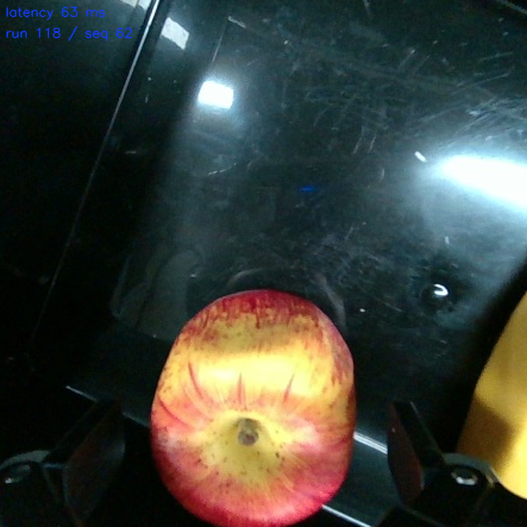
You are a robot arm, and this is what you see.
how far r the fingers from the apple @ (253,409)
The fingertips are 3.9 centimetres from the apple @ (253,409).

